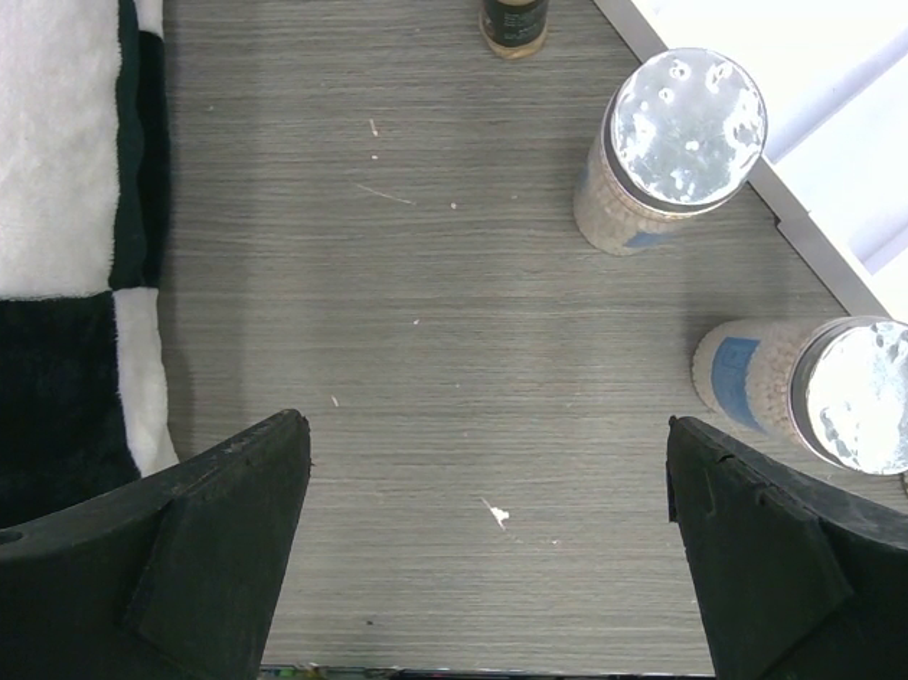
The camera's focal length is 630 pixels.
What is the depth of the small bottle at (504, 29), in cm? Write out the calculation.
True span ≈ 3.5 cm
Endpoints: (482, 29), (545, 29)
Apparent span = 545 - 482 = 63 px
Distance from the camera = focal length × true span / apparent span = 630 × 3.5 / 63 = 35.0 cm
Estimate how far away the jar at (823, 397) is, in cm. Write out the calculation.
True span ≈ 5.1 cm
Endpoints: (809, 449), (845, 317)
Apparent span = √((845 - 809)² + (449 - 317)²) = 137 px
Distance from the camera = focal length × true span / apparent span = 630 × 5.1 / 137 = 23.5 cm
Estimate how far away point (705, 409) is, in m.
0.37
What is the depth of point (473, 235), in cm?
37.3
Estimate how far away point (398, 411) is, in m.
0.38
